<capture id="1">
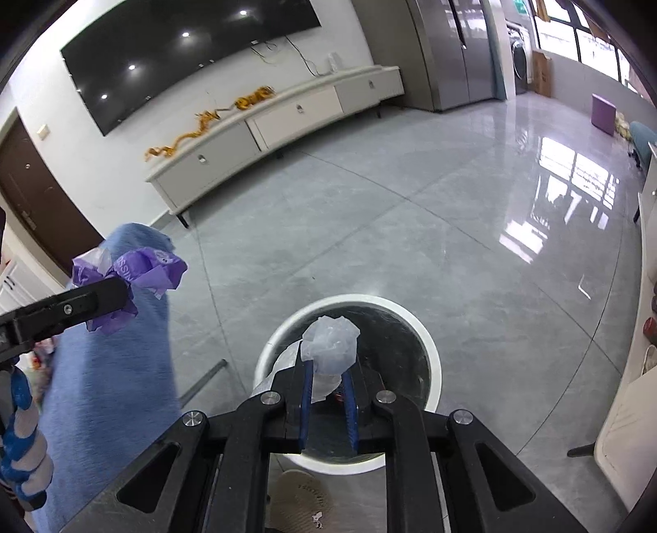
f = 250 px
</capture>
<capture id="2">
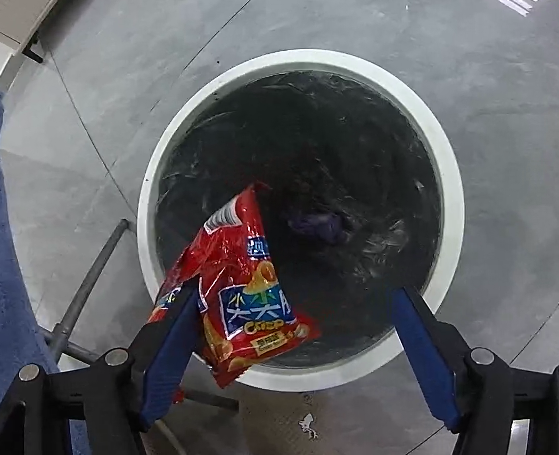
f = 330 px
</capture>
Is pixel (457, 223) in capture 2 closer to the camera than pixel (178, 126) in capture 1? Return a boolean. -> true
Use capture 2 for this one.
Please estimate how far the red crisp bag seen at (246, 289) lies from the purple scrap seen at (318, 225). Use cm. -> 31.2 centimetres
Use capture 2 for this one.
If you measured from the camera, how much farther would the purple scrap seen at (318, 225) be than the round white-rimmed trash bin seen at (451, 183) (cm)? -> 24.2 centimetres
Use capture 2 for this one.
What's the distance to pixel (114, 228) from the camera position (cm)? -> 65.1 centimetres
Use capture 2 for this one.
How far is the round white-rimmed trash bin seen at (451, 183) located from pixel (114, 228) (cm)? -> 66.1 centimetres
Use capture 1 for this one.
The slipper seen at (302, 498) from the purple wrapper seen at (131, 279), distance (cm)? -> 50.4 centimetres
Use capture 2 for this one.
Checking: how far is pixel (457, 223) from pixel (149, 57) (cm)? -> 78.2 centimetres
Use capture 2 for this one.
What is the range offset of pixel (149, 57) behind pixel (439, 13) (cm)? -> 24.2 centimetres
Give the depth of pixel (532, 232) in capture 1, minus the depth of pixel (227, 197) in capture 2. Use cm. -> 27.0 centimetres
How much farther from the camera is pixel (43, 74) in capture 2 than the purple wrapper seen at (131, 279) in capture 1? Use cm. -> 82.4 centimetres
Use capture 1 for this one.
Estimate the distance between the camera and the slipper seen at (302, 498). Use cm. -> 36.9 centimetres
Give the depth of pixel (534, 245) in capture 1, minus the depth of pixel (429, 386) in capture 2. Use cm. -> 51.4 centimetres
